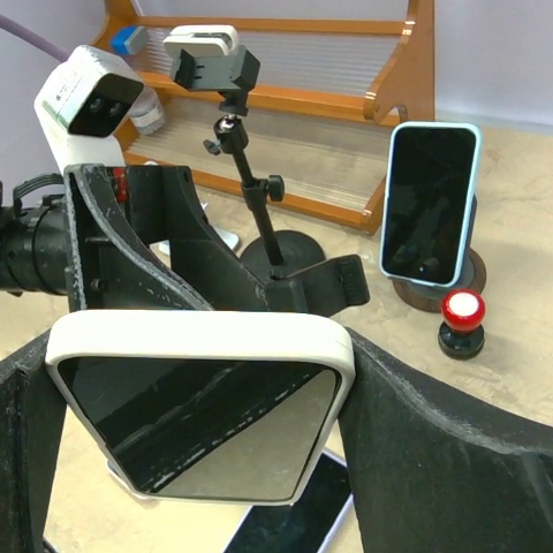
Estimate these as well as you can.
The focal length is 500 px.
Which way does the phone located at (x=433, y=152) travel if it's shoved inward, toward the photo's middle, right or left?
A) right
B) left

B

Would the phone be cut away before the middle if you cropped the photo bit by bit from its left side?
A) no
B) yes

A

